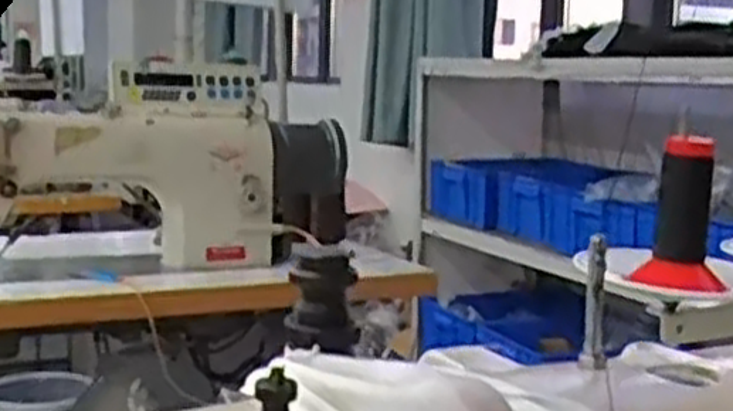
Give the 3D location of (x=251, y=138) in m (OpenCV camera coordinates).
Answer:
(-0.167, -0.098, 1.535)

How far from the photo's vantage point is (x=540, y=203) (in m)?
2.474

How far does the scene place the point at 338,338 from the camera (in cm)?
26.4

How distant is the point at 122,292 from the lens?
1.400m

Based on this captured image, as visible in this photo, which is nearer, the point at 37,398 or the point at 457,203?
the point at 37,398

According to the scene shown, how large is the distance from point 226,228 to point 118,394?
0.972ft

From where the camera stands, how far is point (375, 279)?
1613mm

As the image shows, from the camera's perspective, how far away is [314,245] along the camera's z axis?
1.670 meters

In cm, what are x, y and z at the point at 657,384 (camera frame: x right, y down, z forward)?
(8.2, 5.1, 29.1)

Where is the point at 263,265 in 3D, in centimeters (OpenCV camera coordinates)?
(-15.0, 8.8, 153.2)

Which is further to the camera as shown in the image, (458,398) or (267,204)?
(267,204)

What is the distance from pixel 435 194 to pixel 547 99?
0.409 metres

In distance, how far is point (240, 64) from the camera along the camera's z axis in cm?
174.6

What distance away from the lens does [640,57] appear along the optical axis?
2220 millimetres

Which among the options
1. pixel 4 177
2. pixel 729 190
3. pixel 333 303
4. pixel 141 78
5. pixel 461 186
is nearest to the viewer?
pixel 333 303

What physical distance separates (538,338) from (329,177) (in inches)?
55.29

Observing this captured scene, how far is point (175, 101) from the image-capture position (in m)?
1.596

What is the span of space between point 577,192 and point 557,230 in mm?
186

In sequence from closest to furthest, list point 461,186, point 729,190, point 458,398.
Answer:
point 458,398 → point 729,190 → point 461,186

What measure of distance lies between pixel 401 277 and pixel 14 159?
0.567 m

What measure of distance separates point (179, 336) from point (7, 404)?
40.74 inches

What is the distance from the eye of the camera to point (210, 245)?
4.979ft

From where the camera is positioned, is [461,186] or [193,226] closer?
[193,226]
